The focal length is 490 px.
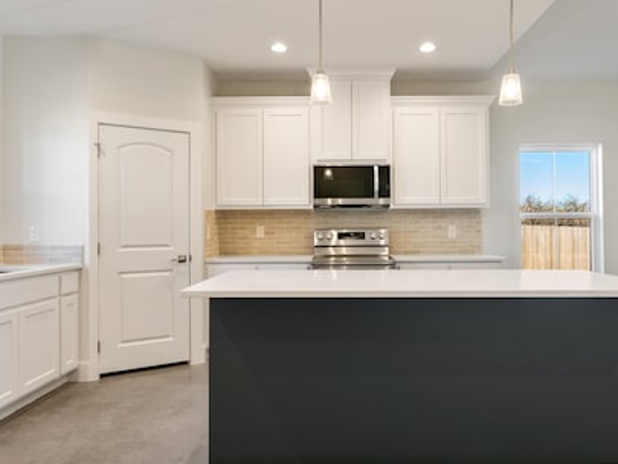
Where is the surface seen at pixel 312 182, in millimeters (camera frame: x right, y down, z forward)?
(40, -476, 4713)

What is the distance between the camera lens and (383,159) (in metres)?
4.63

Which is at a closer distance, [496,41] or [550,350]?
[550,350]

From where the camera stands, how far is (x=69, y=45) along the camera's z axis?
3948 millimetres

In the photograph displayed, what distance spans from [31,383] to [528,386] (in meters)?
3.02

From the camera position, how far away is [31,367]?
332 centimetres

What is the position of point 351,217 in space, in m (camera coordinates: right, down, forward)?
(0.45, -0.15, 5.03)

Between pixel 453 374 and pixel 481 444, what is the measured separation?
0.37 metres

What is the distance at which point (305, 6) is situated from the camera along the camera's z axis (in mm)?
3387

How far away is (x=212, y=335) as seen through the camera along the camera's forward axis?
8.02ft

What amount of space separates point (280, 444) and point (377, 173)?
2792 millimetres

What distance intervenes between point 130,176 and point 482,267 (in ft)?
10.3

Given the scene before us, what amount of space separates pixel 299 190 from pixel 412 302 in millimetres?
2551

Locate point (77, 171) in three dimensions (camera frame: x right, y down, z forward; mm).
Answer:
(-1790, -470, 3943)

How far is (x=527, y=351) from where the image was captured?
2347 millimetres

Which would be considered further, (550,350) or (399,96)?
(399,96)

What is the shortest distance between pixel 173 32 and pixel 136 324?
233cm

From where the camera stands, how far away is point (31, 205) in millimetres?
3988

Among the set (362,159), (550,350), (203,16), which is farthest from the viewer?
(362,159)

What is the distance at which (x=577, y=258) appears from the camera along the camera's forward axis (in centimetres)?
507

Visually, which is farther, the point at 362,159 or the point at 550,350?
the point at 362,159

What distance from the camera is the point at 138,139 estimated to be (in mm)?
4110

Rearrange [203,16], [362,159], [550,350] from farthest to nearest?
[362,159]
[203,16]
[550,350]
